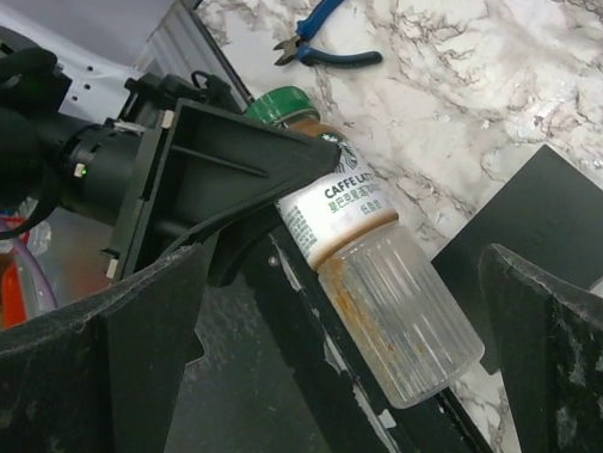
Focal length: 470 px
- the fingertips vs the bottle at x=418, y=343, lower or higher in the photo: higher
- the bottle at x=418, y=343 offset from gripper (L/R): right 3 cm
